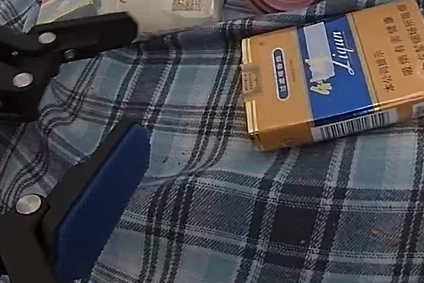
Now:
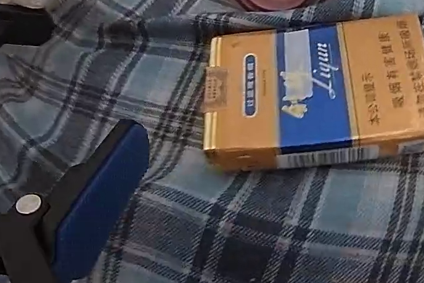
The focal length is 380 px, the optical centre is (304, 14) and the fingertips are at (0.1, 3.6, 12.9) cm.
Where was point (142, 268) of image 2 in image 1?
[202, 248]
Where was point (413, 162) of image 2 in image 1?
out of view
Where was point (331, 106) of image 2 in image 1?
[351, 81]
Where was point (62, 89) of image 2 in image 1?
[106, 107]
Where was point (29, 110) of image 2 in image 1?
[76, 131]
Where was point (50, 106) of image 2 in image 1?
[95, 124]
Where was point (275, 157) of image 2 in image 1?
[309, 130]
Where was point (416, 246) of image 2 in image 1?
out of view
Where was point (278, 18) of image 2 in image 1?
[295, 16]
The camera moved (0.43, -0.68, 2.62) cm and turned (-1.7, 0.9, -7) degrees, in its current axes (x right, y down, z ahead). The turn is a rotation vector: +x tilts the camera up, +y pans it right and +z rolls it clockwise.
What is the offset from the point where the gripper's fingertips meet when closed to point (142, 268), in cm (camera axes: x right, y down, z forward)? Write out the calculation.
Same point in image 1: (202, 248)
Lens distortion: too large to triangulate
Estimated depth ≈ 10.9 cm
Right of the camera ≈ -6.1 cm
Down from the camera ≈ 9.5 cm
From the fingertips = (right, down, depth) − fingertips = (-6.1, 9.5, 10.9) − (0.1, 3.6, 12.9) = (-6.2, 5.9, -2.0) cm
Between the fingers? no
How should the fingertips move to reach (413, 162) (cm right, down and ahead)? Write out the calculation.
Same point in image 1: out of view, so can't triangulate
Estimated depth ≈ 13.3 cm
Right of the camera ≈ 4.2 cm
Down from the camera ≈ 5.7 cm
From the fingertips = (right, down, depth) − fingertips = (4.2, 5.7, 13.3) − (0.1, 3.6, 12.9) = (4.1, 2.1, 0.4) cm
Between the fingers? no
